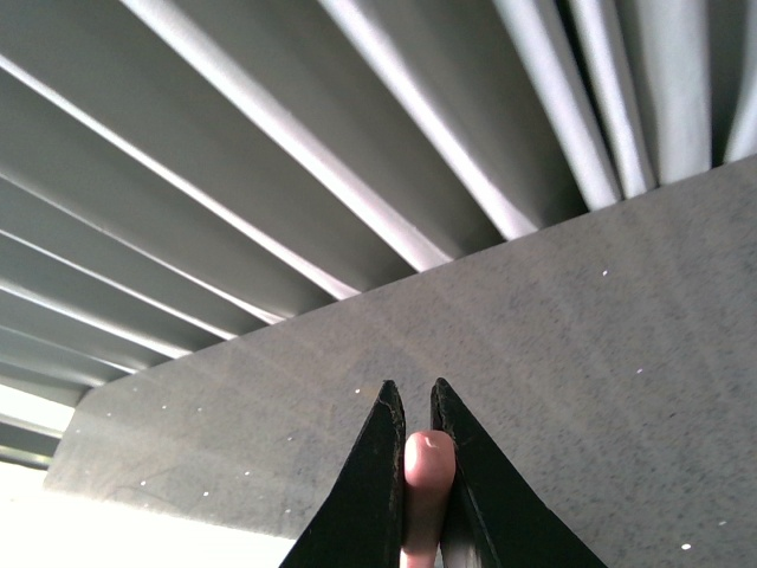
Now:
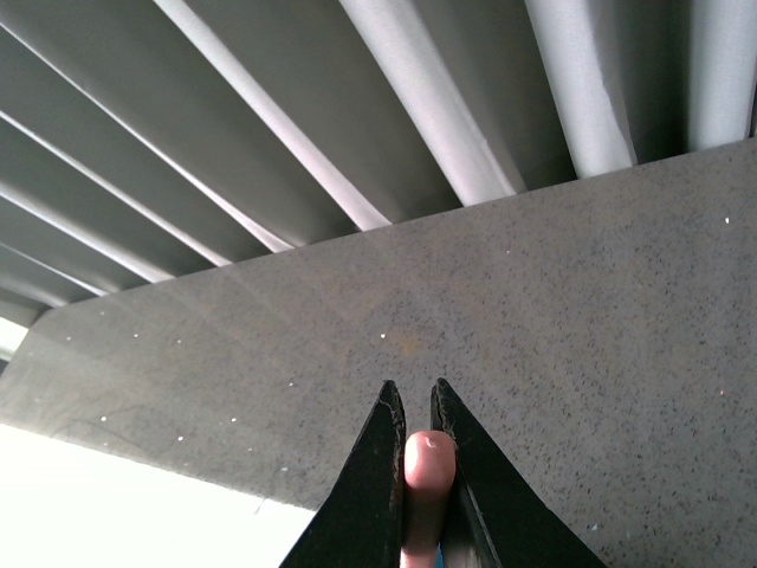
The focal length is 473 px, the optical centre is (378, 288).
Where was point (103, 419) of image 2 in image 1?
[143, 483]
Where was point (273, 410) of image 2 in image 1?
[277, 461]
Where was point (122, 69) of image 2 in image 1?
[130, 210]
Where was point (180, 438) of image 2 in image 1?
[205, 493]
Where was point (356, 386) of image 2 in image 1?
[339, 435]
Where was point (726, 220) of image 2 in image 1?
[605, 272]
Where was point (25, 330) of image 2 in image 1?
[72, 410]
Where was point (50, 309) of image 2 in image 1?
[91, 389]
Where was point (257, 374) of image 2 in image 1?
[263, 432]
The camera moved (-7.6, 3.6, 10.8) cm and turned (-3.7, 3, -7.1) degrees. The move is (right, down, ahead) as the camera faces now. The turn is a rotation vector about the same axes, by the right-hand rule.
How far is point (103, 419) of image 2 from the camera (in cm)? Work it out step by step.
Same point in image 1: (143, 483)
Lens distortion: small
With the camera's turn undone = (143, 483) rotated by (3.7, -3, 7.1) degrees = (96, 421)
Shift in x = 96 - 103 = -7 px, too small to triangulate
Depth ≈ 65.5 cm
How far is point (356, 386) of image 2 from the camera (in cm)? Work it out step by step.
Same point in image 1: (339, 435)
Lens distortion: small
With the camera's turn undone = (339, 435) rotated by (3.7, -3, 7.1) degrees = (299, 396)
Shift in x = 299 - 356 = -57 px
Pixels from centre = 299 - 378 = -79 px
Depth = (focal length * move right - pixels from centre * move ahead) / shift = (473 * (-7.6) - (-79) * 10.8) / (-57) = (-3594.8 - (-853.2)) / (-57) = -2741.6 / (-57) = 48.1 cm
